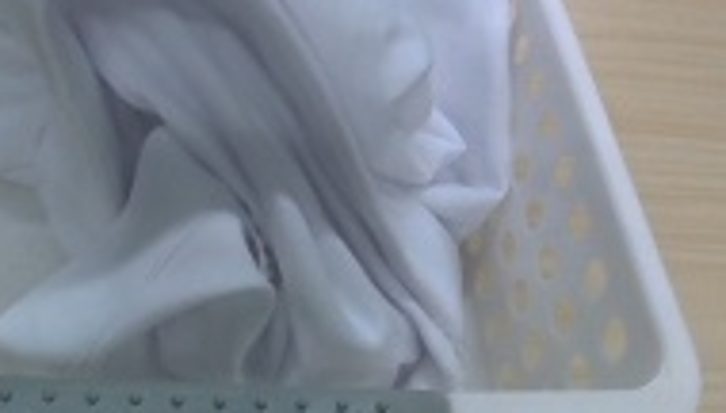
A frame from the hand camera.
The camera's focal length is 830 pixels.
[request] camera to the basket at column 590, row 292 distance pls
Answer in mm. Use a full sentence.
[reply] The distance between the lens and the basket at column 590, row 292 is 178 mm.
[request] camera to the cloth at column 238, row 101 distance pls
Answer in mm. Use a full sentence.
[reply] The distance between the lens and the cloth at column 238, row 101 is 155 mm.
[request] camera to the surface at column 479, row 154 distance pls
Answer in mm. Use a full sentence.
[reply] The distance between the lens and the surface at column 479, row 154 is 220 mm.
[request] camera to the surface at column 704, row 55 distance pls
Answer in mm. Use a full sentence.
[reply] The distance between the lens and the surface at column 704, row 55 is 343 mm.
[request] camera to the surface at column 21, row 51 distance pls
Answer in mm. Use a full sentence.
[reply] The distance between the lens and the surface at column 21, row 51 is 193 mm.
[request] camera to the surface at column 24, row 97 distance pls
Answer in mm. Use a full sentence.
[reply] The distance between the lens and the surface at column 24, row 97 is 205 mm.
